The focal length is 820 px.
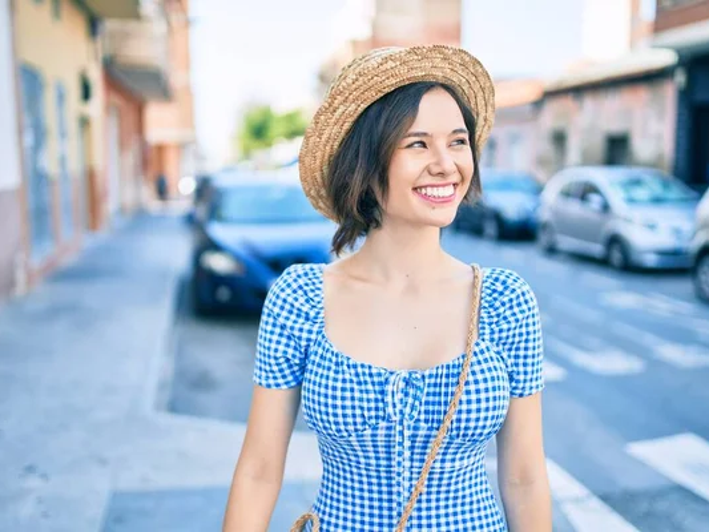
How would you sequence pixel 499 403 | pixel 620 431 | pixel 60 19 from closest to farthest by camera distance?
1. pixel 499 403
2. pixel 620 431
3. pixel 60 19

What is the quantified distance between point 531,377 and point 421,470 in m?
0.32

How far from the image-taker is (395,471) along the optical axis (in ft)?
5.68

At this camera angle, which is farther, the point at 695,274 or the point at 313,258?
the point at 695,274

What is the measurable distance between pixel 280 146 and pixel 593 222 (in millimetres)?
34986

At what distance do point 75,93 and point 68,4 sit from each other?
5.35 feet

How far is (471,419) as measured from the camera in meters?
1.72

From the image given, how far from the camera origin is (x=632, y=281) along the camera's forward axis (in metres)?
12.0

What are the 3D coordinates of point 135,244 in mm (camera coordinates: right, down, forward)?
(-4398, -440, 16491)

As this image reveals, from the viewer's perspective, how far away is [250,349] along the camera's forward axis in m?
8.02

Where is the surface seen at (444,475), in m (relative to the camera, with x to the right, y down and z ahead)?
(0.19, 0.45, 1.75)

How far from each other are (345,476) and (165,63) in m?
21.2

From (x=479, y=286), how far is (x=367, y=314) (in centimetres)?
26

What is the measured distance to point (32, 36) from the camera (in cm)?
1119

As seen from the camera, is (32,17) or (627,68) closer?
(32,17)

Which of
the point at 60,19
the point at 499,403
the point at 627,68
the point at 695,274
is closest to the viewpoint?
the point at 499,403

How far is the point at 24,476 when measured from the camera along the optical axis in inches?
172

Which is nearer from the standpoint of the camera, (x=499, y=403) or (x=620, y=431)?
(x=499, y=403)

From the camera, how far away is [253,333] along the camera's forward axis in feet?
28.6

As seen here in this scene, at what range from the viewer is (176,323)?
927cm

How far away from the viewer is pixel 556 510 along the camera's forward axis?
4.15 metres

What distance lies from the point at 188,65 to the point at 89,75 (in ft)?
123

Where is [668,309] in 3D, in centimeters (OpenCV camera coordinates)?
(371, 51, 977)
